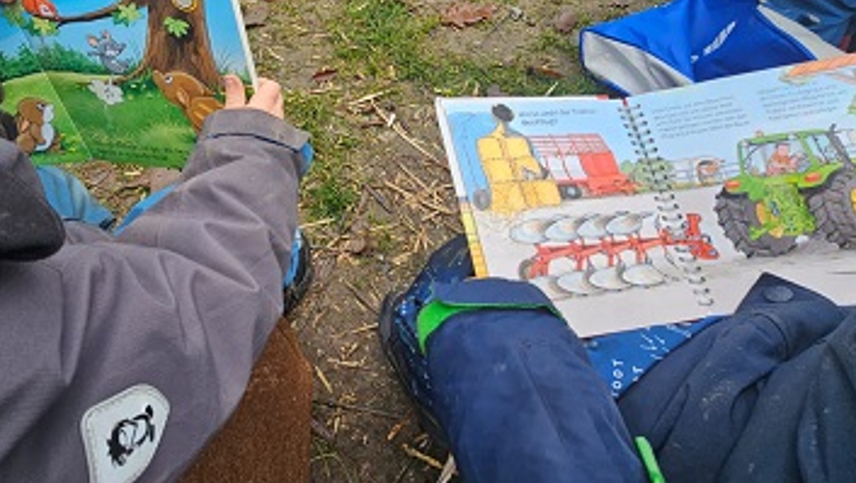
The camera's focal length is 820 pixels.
1. From the camera's point of view, is the blue bag or the illustrated book cover @ (105, 49) farther away?
blue bag
2. Checking: how far is the illustrated book cover @ (105, 49) from the blue bag @ (694, 42), in inches?
33.7
